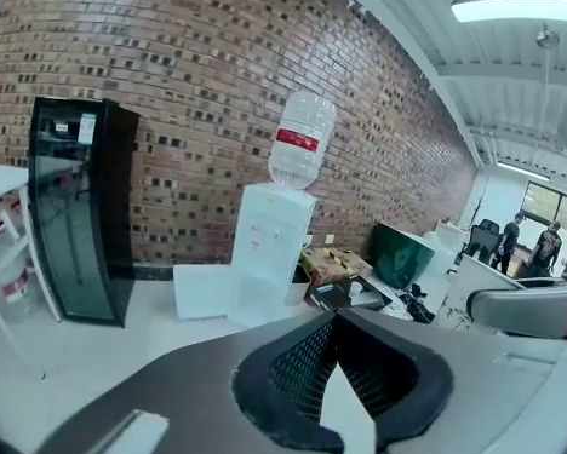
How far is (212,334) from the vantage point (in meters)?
0.939

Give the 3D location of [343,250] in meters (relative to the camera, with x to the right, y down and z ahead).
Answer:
(0.596, 0.241, 1.771)

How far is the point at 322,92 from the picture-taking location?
102.1cm

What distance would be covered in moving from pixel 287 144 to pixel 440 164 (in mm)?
2546

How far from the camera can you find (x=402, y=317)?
120.0cm

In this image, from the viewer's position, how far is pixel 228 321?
3.413ft

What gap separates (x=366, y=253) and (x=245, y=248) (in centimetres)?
157.6

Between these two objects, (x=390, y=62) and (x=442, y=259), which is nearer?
(x=390, y=62)

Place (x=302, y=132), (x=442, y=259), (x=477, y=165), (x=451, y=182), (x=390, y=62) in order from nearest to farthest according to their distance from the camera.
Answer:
(x=302, y=132) < (x=390, y=62) < (x=442, y=259) < (x=451, y=182) < (x=477, y=165)

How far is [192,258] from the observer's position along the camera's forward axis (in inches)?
48.70

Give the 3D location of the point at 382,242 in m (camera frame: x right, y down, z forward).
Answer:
(1.009, 0.180, 1.706)

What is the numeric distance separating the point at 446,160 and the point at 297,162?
2708 millimetres

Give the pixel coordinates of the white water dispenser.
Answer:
(267,257)

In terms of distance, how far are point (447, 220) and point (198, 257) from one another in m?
4.214

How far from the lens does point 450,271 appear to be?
2.206 meters

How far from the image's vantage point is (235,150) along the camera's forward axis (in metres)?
1.043

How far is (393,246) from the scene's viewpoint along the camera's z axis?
1.588 meters

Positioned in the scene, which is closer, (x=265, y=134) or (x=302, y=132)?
(x=302, y=132)
